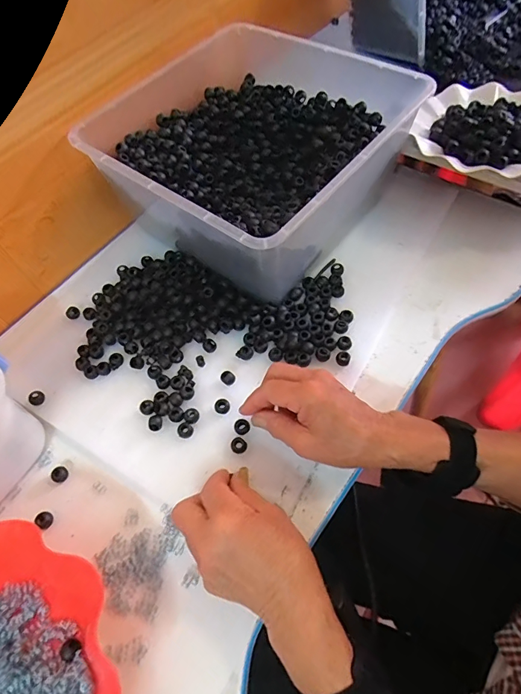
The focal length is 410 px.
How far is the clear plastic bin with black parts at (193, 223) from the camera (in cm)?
49.1
